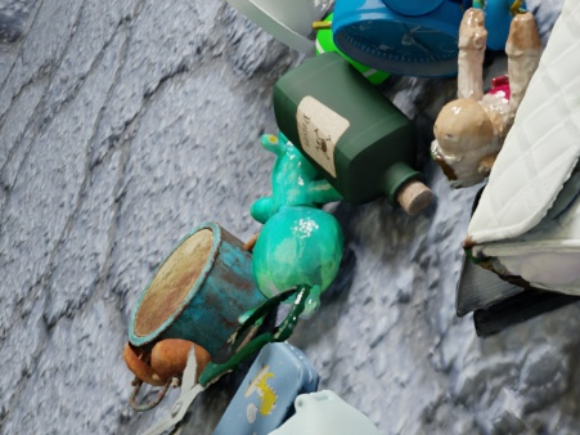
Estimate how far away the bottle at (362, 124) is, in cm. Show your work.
Opposite edges: (292, 68), (424, 210)
True span ≈ 13.2 cm
Apparent span = √((424 − 292)² + (210 − 68)²) = 194 px
Focal length ≈ 1180 px
Depth = focal length × true span ÷ apparent span = 1180 × 13.2 ÷ 194 = 80.3 cm
